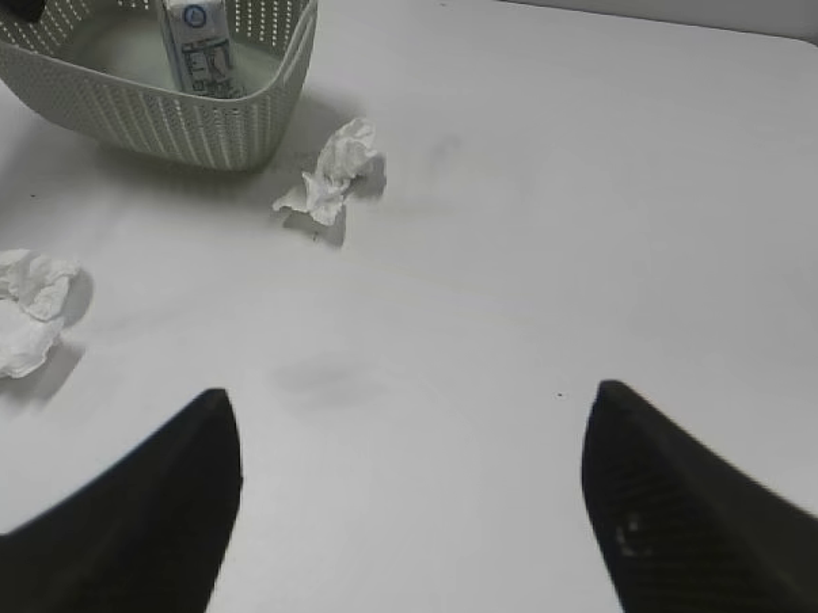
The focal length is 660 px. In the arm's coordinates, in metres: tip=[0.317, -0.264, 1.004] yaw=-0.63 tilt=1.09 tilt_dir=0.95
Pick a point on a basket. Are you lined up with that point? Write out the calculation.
Basket: at (191, 121)
Where the gripper would land if it went straight down: below the picture
Offset right in the picture ≈ -0.135 m
Offset up in the picture ≈ 0.288 m
Picture right, in the arm's axes = (cos(yaw), sin(yaw)) = (cos(-0.63), sin(-0.63)) = (0.808, -0.589)
Picture up, in the arm's axes = (-sin(yaw), cos(yaw)) = (0.589, 0.808)
Move = offset right × picture right + offset up × picture up = -0.135 × (0.808, -0.589) + 0.288 × (0.589, 0.808) = (0.061, 0.312) m
Goal = tip + move = (0.317, -0.264) + (0.061, 0.312) = (0.378, 0.048) m
Distance to move = √(0.061² + 0.312²) = 0.318 m
Lined up (within 0.02 m)? 0.318 ≥ 0.02, so no
